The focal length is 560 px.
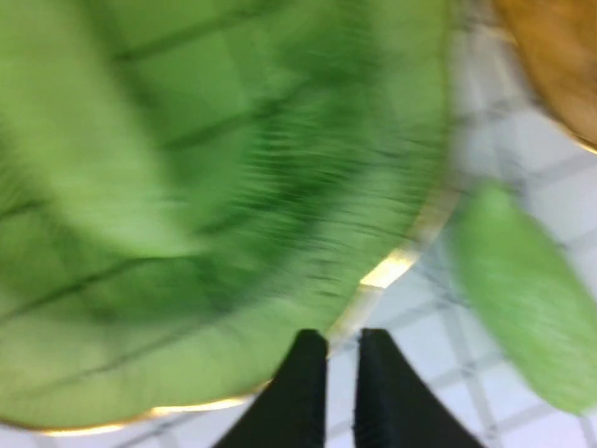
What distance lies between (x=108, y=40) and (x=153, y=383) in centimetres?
13.6

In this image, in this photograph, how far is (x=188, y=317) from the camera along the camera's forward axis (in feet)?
0.81

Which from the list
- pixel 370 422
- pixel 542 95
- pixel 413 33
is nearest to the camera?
pixel 370 422

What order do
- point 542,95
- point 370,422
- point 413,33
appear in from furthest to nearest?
point 542,95
point 413,33
point 370,422

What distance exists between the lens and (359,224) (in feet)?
0.78

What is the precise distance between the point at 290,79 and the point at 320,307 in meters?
0.10

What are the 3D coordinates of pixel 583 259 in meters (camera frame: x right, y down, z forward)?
(0.138, 0.017, 0.265)

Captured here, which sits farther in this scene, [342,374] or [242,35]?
[342,374]

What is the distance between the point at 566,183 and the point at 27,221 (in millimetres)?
235

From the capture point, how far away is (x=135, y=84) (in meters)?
0.23

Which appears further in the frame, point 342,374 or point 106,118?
point 342,374

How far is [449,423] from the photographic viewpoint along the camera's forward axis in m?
0.08

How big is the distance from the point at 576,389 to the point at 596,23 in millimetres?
160

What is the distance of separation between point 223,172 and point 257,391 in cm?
9.0

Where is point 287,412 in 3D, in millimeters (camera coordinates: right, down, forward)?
(-2, 28, 82)

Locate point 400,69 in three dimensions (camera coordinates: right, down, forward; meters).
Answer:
(0.041, -0.062, 0.224)

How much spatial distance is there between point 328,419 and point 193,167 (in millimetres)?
136

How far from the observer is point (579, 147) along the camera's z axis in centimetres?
25.2

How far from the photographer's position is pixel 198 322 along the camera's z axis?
24.7 centimetres

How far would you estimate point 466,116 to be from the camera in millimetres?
243

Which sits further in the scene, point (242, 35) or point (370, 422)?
point (242, 35)

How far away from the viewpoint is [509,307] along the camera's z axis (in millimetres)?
229

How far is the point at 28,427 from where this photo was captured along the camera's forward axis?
216mm
